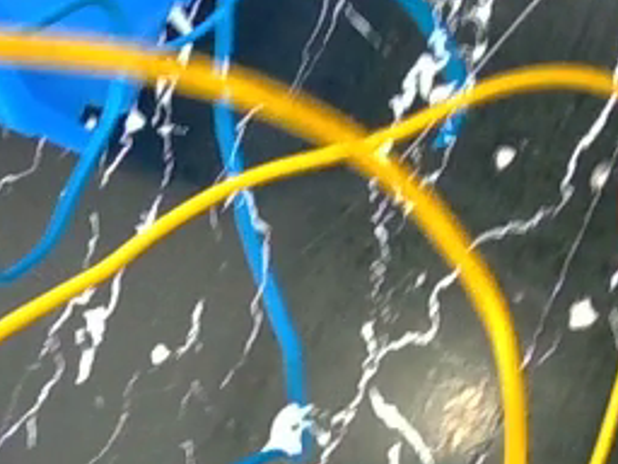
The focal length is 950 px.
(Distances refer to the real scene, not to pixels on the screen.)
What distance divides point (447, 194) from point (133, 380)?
0.398 feet

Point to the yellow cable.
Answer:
(505, 344)

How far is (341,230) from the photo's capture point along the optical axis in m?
0.28

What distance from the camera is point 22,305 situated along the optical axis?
344mm

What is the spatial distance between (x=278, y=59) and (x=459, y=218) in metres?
0.08

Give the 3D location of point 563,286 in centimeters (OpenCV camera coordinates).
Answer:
(6.6, 1.5, 24.9)

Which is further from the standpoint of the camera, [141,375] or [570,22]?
[141,375]

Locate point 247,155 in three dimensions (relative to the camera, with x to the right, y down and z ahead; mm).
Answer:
(-20, -23, 308)

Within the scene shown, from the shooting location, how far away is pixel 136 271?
32.1cm

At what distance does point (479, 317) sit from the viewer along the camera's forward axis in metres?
0.26

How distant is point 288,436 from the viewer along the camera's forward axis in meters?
0.28

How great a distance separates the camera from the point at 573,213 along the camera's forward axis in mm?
253

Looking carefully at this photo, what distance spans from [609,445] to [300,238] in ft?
0.36

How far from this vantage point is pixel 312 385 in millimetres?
279

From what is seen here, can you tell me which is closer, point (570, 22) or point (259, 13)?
point (570, 22)

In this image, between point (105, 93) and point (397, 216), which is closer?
point (397, 216)

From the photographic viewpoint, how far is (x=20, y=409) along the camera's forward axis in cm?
33.5

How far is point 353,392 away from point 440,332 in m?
0.03
